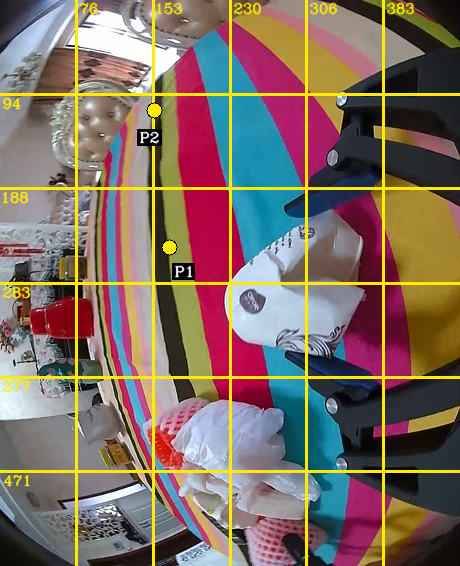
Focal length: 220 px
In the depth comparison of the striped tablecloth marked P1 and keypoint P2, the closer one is the striped tablecloth marked P1.
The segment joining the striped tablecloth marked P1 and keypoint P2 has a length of 32.8 cm.
